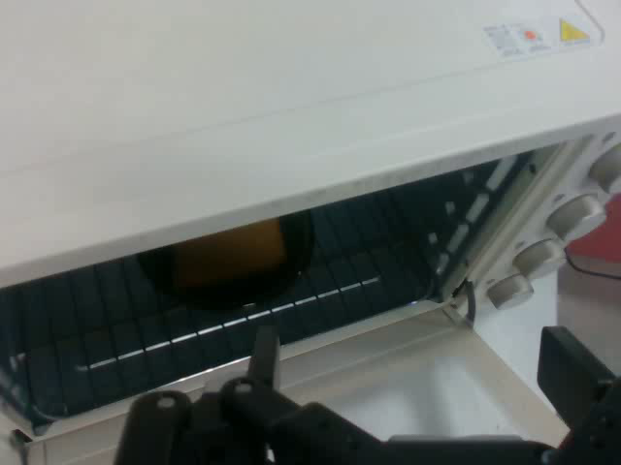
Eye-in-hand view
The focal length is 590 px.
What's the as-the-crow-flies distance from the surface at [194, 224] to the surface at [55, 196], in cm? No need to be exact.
5 cm or so.
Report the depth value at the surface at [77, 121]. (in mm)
Close to 249 mm.
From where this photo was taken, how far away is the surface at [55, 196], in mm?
It's roughly 230 mm from the lens.
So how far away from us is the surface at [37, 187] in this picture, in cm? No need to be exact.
I'd say 23 cm.
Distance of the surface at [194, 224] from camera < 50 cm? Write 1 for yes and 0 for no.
1
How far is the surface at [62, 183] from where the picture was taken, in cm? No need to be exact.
The camera is 23 cm from the surface at [62, 183].
